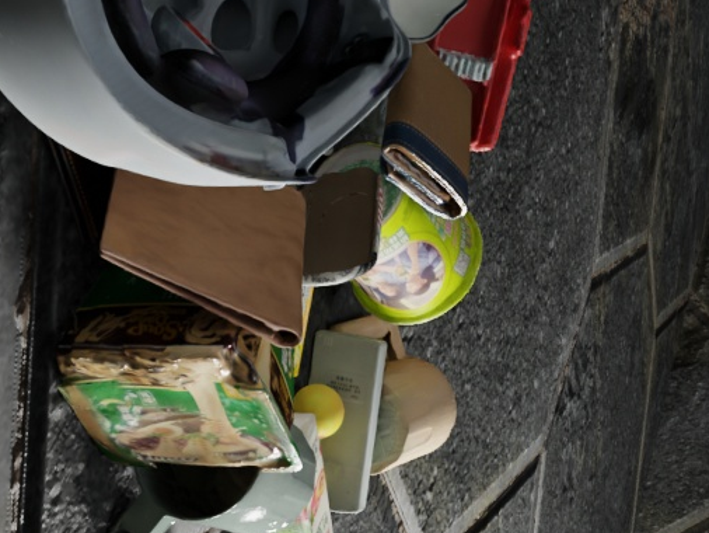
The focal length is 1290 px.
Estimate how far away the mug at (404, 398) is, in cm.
104.2
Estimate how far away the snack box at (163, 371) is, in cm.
71.0
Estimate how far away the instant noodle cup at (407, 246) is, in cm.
96.2
